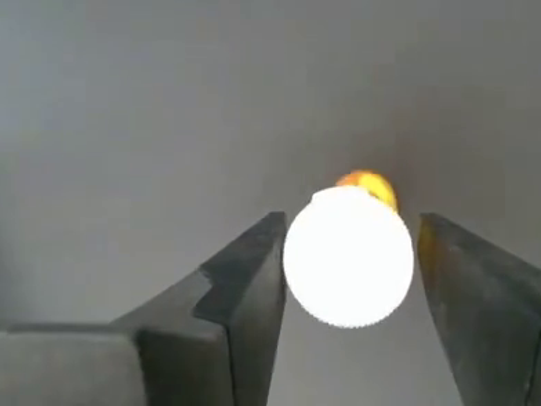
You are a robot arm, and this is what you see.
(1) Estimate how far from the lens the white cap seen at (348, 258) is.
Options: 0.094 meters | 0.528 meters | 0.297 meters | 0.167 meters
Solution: 0.094 meters
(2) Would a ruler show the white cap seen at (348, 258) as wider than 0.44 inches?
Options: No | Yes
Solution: Yes
